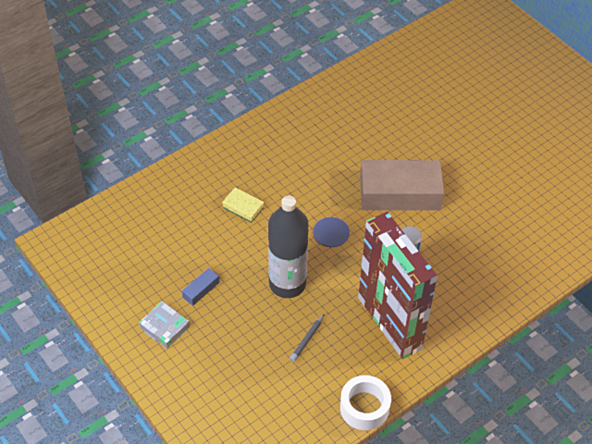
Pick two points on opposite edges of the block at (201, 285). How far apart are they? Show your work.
Actual size ≈ 9.2 cm
Opposite edges: (185, 300), (215, 274)
Size in the image = √((215 - 185)² + (300 - 274)²) = 40 px
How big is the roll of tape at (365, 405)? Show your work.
Actual size ≈ 11.5 cm
Opposite edges: (365, 376), (365, 429)
Size in the image = 429 - 376 = 53 px
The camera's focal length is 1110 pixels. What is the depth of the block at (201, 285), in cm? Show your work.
Distance = focal length × actual size / size in the image = 1110 × 9.2 / 40 = 255.3 cm
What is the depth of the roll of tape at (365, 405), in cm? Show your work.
Distance = focal length × actual size / size in the image = 1110 × 11.5 / 53 = 240.8 cm
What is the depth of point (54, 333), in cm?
357.8
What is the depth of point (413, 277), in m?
2.26
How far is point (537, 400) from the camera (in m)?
3.46
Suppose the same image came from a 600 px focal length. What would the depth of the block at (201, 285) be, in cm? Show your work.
Distance = focal length × actual size / size in the image = 600 × 9.2 / 40 = 138.0 cm
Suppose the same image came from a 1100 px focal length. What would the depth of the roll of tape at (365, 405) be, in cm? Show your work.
Distance = focal length × actual size / size in the image = 1100 × 11.5 / 53 = 238.7 cm
